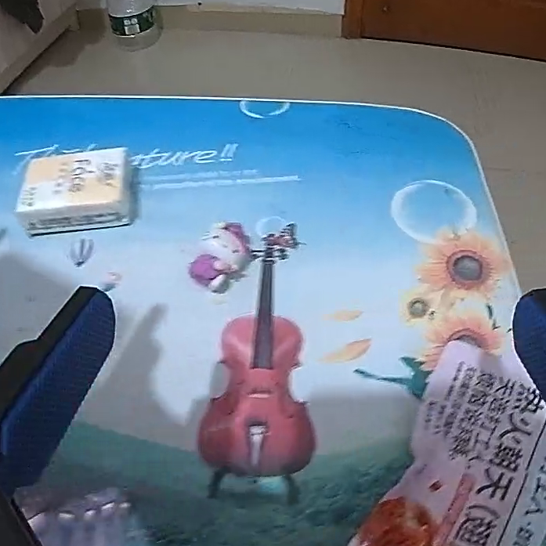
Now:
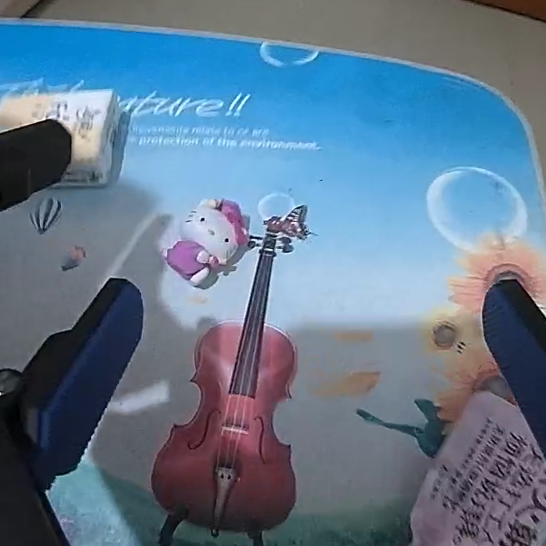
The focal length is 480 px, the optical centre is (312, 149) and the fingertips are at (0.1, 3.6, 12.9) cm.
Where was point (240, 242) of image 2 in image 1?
[247, 254]
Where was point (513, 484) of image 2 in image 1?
[491, 410]
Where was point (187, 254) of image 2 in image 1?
[206, 264]
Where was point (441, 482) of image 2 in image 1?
[430, 414]
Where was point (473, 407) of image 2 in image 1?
[447, 355]
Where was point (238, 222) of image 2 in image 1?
[243, 238]
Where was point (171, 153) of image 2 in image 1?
[181, 194]
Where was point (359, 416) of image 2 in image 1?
[357, 374]
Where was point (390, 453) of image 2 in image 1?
[387, 400]
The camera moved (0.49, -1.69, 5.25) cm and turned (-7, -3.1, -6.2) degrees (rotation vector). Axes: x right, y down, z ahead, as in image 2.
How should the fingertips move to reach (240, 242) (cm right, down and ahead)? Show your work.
Same point in image 1: (247, 254)
Lens distortion: small
Without the rotation = (247, 254) rotated by (7, 3.1, 6.2) degrees = (267, 187)
Disparity in y = 187 - 242 = -55 px
Pixels from centre = 187 - 149 = 38 px
Depth = (focal length × move down - pixels from centre × move ahead) / disparity = (480 × (-1.69) - 38 × 5.25) / (-55) = (-811.2 - 199.5) / (-55) = -1010.7 / (-55) = 18.4 cm
Right of the camera = (x - centre x) × depth / focal length = (240 - 312) × 18.4 / 480 = -2.8 cm
Down from the camera = (y - centre y) × depth / focal length = (242 - 149) × 18.4 / 480 = 3.6 cm
Offset = (right, down, depth) - fingertips = (-2.8, 3.6, 18.4) - (0.1, 3.6, 12.9) = (-2.9, 0.0, 5.5) cm
Is that point where the fingertips would close? no
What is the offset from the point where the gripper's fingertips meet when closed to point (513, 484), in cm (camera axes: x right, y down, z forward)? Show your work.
Same point in image 1: (491, 410)
Lens distortion: too large to triangulate
Estimated depth ≈ 11.7 cm
Right of the camera ≈ 6.5 cm
Down from the camera ≈ 10.8 cm
Offset = (right, down, depth) - fingertips = (6.5, 10.8, 11.7) - (0.1, 3.6, 12.9) = (6.4, 7.2, -1.2) cm
Is that point where the fingertips would close? no
